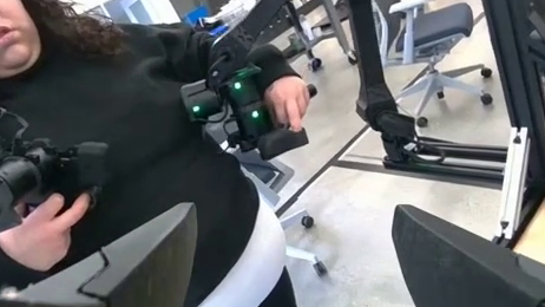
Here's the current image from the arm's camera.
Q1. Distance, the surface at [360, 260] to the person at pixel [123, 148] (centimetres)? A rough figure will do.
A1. 147 cm.

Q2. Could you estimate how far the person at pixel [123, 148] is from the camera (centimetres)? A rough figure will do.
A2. 54 cm.

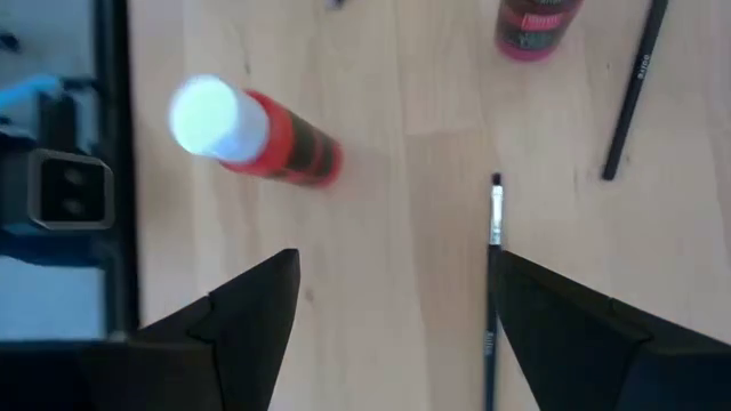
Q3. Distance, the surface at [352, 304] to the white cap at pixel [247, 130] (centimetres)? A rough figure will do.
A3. 12 cm.

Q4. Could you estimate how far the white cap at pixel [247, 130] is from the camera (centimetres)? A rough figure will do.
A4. 13 cm.

